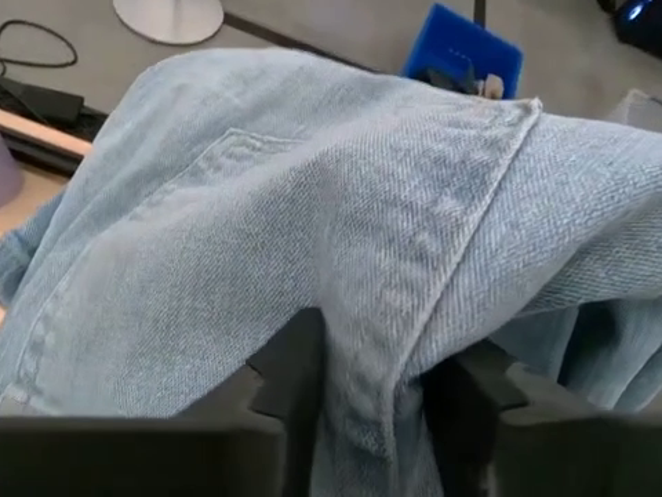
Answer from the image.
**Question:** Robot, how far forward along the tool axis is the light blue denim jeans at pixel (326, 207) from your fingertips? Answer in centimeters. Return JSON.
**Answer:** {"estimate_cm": 0.6}

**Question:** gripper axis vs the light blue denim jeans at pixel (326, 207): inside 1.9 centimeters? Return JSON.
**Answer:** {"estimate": false}

